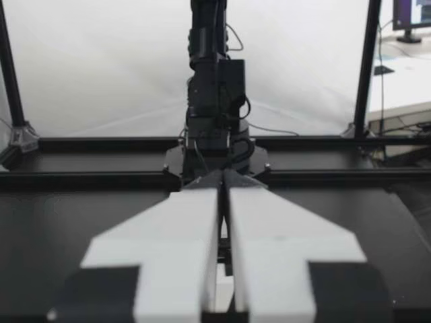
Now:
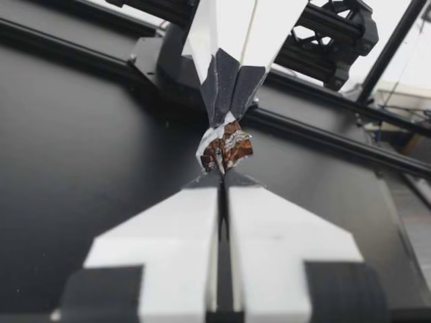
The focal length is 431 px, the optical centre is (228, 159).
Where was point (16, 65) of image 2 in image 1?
[85, 201]
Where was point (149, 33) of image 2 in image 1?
[173, 145]
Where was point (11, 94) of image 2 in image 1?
[89, 222]
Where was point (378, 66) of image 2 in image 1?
[360, 104]
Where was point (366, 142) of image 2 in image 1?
[370, 168]
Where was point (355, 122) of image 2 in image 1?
[360, 154]
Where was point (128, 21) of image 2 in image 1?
[154, 140]
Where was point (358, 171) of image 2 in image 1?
[370, 193]
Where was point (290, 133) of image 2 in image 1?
[304, 181]
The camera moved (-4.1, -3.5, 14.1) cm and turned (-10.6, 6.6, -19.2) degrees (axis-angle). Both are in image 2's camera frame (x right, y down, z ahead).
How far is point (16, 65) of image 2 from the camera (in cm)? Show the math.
In image 1: (85, 201)
Lens distortion: small
Corrected for the turn = (85, 201) rotated by (10.6, -6.6, 19.2) degrees = (34, 62)
Parallax in x = 34 - 16 = 18 px
Pixels from centre = 34 - 228 = -194 px
Depth = (focal length * move right - pixels from centre * move ahead) / parallax = (431 * (-4.1) - (-194) * 14.1) / 18 = (-1767.1 - (-2735.4)) / 18 = 968.3 / 18 = 53.8 cm
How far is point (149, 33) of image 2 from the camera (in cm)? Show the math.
In image 1: (173, 145)
Lens distortion: small
Corrected for the turn = (173, 145) rotated by (10.6, -6.6, 19.2) degrees = (142, 37)
Parallax in x = 142 - 149 = -7 px, too small to triangulate
Depth: about 74.3 cm
